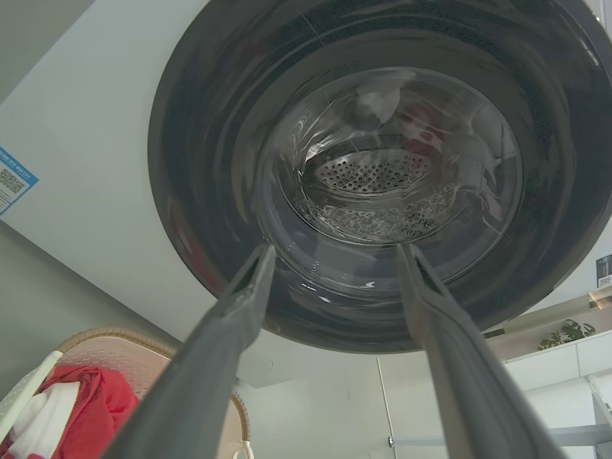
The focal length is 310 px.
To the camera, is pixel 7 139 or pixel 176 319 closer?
pixel 7 139

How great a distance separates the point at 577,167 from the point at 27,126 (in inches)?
21.19

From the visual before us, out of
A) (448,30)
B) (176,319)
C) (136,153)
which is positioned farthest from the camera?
(176,319)

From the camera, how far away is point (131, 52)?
281mm

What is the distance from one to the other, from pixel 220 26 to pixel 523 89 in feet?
0.842

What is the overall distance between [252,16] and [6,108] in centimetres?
27.5

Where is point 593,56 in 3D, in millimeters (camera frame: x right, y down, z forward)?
(218, -133, 213)

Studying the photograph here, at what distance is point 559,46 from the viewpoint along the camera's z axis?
21.9 centimetres

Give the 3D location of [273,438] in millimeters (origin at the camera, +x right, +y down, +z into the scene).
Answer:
(-73, 468, 671)

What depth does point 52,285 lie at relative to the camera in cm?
45.3

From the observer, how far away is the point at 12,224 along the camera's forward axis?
40.7 cm

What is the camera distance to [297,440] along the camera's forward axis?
727 mm

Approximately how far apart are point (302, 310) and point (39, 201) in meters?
0.341

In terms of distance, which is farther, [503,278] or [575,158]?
[503,278]

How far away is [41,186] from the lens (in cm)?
36.8

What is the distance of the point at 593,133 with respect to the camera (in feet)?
0.790

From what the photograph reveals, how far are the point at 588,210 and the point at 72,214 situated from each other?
563mm

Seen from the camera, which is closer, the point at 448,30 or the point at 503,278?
the point at 448,30

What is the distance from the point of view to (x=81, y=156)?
1.117 ft

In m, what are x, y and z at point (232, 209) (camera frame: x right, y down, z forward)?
(-0.077, -0.021, 0.340)

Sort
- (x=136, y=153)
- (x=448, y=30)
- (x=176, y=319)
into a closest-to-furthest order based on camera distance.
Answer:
(x=448, y=30) < (x=136, y=153) < (x=176, y=319)

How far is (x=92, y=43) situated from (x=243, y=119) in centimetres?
14.4

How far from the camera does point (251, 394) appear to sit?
2.027ft
